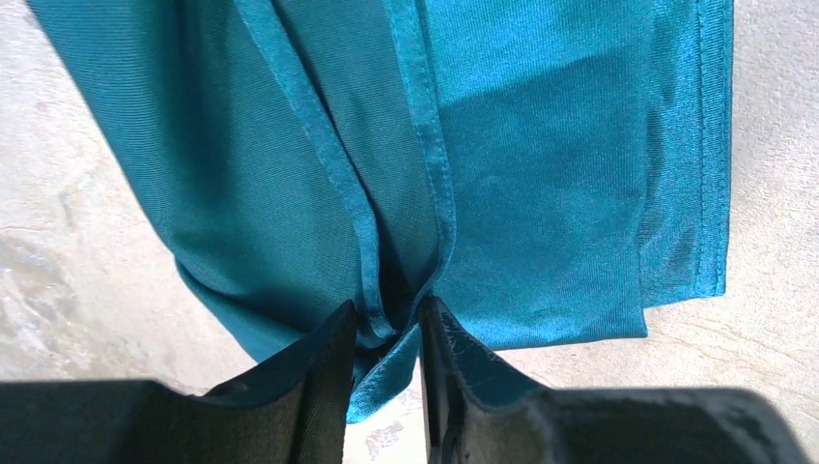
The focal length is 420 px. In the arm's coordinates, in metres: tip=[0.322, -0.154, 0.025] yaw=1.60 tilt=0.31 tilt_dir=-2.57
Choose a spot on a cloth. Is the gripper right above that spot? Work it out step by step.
Cloth: at (387, 152)
Spot straight below the gripper: (394, 306)
Error right in the picture ≈ -0.002 m
Error up in the picture ≈ 0.055 m
Picture right, in the arm's axes = (cos(yaw), sin(yaw)) = (cos(1.60), sin(1.60)) = (-0.029, 1.000)
Picture up, in the arm's axes = (-sin(yaw), cos(yaw)) = (-1.000, -0.029)
Move = error right × picture right + error up × picture up = -0.002 × (-0.029, 1.000) + 0.055 × (-1.000, -0.029) = (-0.055, -0.004) m
Goal = tip + move = (0.322, -0.154) + (-0.055, -0.004) = (0.267, -0.158) m
Length of the move = √((-0.055)² + (-0.004)²) = 0.055 m
Lined up (within 0.02 m)? 0.055 ≥ 0.02, so no
